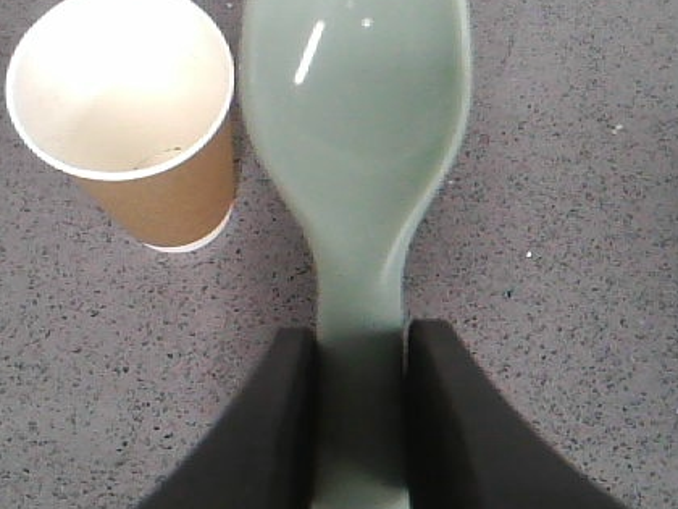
**Question:** Which of these is closer to the viewer: the mint-green spoon at x=355, y=91 or the spot at x=502, y=312?
**Answer:** Going with the mint-green spoon at x=355, y=91.

**Question:** Give the depth of the upright brown paper cup at x=134, y=115 relative to the camera. In inches, please.
**Answer:** It's roughly 15.1 in from the lens.

**Question:** Quick check: how far is the spot at x=506, y=218 from the mint-green spoon at x=355, y=91, in inches?
**Answer:** Around 12.5 in.

**Question:** Can you tell how far the spot at x=656, y=430 is from the camera, in inches?
**Answer:** Approximately 15.6 in.

